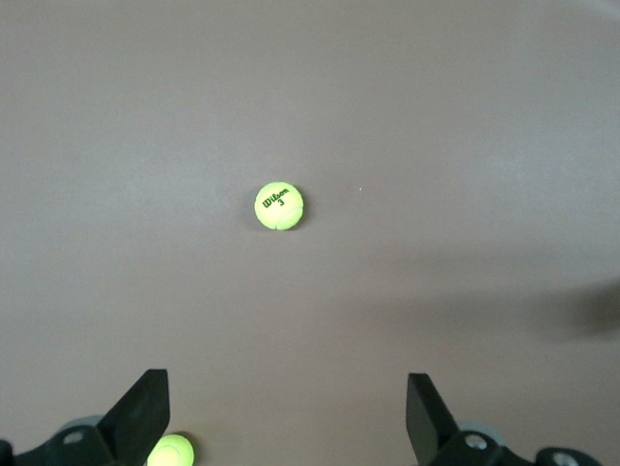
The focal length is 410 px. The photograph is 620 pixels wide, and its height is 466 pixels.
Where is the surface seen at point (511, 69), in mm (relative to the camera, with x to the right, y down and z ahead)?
(300, -242, 600)

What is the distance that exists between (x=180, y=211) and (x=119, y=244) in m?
0.110

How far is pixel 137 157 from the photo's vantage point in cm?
62.3

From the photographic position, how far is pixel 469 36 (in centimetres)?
59.9

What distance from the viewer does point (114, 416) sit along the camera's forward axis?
116mm

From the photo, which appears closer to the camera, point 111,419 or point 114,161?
point 111,419

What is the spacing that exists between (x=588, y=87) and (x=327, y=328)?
0.531m

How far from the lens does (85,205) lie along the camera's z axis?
24.76 inches

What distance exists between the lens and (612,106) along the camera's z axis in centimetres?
59.9

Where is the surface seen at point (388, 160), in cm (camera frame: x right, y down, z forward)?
(11.8, -10.9, 61.2)

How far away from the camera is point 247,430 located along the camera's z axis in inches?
25.19

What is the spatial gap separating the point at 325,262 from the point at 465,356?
0.264m

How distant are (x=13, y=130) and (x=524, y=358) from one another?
0.867m

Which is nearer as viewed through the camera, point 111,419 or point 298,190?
point 111,419

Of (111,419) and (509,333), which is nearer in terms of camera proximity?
(111,419)

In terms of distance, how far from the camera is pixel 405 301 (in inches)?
24.49

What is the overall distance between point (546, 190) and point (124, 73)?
662mm

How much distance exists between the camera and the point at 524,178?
60.7 centimetres

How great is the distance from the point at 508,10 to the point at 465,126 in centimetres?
17.7

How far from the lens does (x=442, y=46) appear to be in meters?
0.601

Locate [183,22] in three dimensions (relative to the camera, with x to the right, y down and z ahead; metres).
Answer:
(-0.189, -0.315, 0.611)
